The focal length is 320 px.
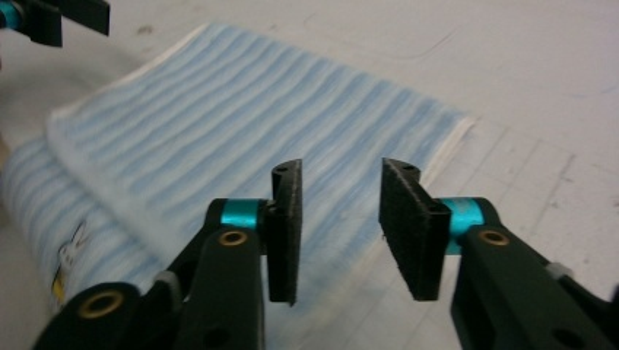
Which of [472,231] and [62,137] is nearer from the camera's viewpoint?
[472,231]

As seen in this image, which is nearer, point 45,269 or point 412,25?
point 45,269

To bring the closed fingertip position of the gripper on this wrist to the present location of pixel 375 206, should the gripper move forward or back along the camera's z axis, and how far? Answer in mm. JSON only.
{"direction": "forward", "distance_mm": 68}

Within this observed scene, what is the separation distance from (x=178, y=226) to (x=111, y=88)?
189 millimetres

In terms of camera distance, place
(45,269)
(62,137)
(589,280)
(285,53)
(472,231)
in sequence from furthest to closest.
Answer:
(285,53)
(62,137)
(45,269)
(589,280)
(472,231)

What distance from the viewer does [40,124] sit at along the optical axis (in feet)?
0.872

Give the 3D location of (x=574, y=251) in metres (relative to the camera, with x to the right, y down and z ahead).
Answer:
(0.129, 0.037, 0.153)

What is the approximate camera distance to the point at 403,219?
0.085 meters

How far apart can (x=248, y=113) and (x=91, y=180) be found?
0.119 meters

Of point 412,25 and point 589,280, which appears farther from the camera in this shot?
point 412,25

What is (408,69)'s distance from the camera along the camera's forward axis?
0.270 meters

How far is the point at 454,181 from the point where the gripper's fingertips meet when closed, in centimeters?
10.8

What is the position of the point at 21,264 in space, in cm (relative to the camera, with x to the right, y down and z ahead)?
(-18.7, 5.9, 20.5)

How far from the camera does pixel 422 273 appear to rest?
0.077 metres

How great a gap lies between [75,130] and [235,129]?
5.38 inches

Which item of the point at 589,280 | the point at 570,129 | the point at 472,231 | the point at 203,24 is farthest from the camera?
the point at 203,24

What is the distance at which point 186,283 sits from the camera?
0.066m

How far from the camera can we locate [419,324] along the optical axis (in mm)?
138

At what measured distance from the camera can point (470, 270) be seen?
64 mm

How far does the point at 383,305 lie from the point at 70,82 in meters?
0.348

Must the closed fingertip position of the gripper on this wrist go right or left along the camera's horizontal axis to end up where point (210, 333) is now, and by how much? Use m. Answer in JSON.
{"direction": "left", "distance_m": 0.023}

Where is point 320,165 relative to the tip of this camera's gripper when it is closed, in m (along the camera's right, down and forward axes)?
(-0.001, -0.012, 0.092)

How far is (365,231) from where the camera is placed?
6.71 inches

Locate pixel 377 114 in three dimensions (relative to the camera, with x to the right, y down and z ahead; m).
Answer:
(0.050, -0.044, 0.232)

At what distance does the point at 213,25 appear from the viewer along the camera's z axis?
0.365 m

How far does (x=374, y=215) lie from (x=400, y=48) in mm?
187
